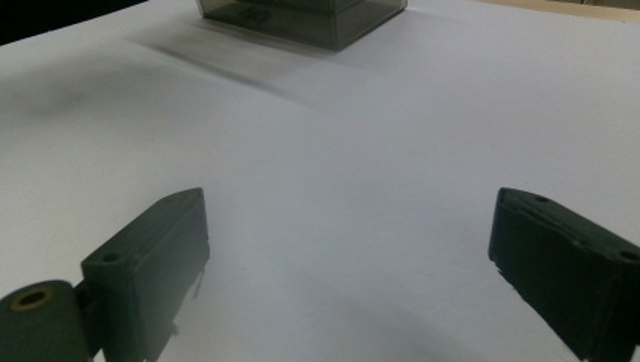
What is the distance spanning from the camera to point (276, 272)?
0.513 feet

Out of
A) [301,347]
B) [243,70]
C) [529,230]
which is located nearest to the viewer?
[529,230]

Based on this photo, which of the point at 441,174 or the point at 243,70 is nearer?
the point at 441,174

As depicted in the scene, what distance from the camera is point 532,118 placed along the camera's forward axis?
8.56 inches

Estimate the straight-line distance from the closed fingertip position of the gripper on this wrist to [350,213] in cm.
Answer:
6.6

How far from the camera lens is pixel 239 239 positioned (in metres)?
0.172

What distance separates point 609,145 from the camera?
19.2cm

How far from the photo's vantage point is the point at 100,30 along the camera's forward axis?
444 millimetres

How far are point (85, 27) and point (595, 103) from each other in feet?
1.959

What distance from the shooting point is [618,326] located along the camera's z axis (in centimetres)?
6.0

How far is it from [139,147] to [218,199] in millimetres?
94

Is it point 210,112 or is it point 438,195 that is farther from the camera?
point 210,112

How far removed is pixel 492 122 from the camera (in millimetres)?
218

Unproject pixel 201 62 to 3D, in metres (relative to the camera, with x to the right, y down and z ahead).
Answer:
(-0.121, -0.121, 0.336)

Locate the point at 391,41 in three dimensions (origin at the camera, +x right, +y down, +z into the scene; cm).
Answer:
(7.1, -13.7, 32.3)

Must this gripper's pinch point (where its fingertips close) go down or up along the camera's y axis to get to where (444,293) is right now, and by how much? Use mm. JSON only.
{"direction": "down", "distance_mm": 42}

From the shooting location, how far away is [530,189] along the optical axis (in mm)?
176

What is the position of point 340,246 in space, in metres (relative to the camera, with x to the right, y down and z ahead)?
(0.010, 0.033, 0.163)

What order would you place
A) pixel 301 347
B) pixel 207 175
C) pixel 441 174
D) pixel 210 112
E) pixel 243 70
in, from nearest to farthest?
pixel 301 347
pixel 441 174
pixel 207 175
pixel 210 112
pixel 243 70

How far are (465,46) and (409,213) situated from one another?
20.8cm

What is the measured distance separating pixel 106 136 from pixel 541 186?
0.300 meters

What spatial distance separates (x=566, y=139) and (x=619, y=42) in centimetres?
15.4

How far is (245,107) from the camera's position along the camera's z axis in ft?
0.866

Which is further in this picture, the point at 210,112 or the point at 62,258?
the point at 210,112

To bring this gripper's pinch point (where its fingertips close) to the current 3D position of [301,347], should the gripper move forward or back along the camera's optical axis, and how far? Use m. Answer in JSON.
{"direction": "forward", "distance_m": 0.019}

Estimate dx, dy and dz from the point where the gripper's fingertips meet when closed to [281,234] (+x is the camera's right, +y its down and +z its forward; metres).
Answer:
(-0.029, 0.022, 0.059)

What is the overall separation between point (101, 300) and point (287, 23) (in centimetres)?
33.3
